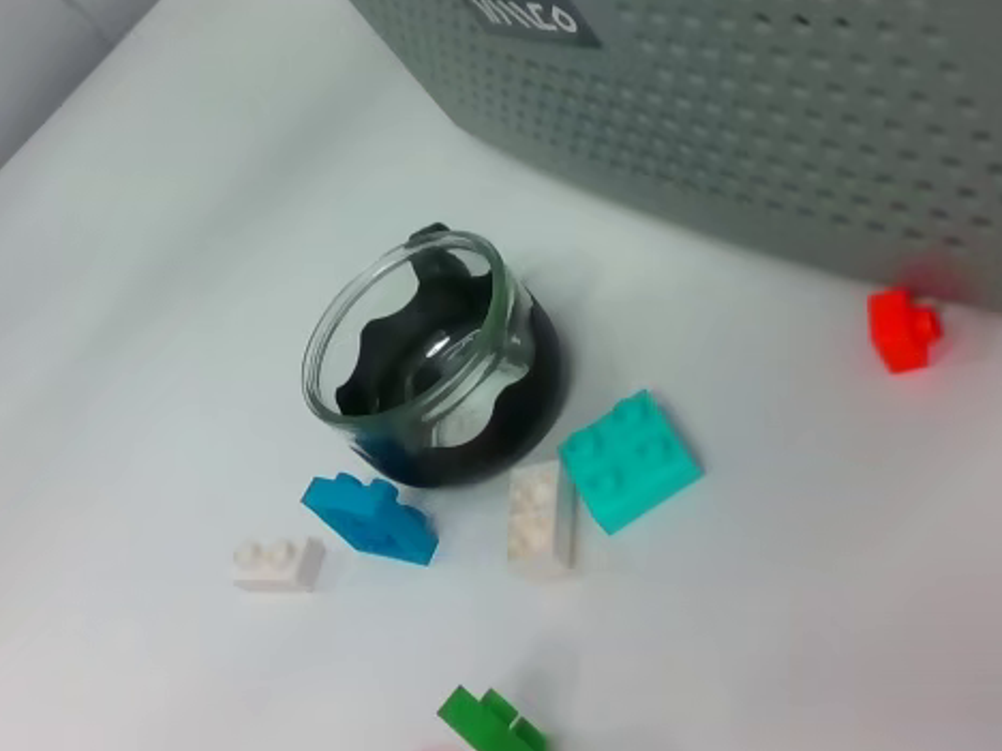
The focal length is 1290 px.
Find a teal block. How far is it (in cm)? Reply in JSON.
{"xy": [628, 461], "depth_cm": 36.5}
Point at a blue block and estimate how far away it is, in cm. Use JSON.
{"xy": [367, 514], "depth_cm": 39.0}
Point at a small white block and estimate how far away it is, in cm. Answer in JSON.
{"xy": [285, 565], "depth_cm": 43.2}
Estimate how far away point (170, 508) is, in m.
0.499
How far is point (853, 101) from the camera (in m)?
0.262
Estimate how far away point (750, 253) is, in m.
0.395
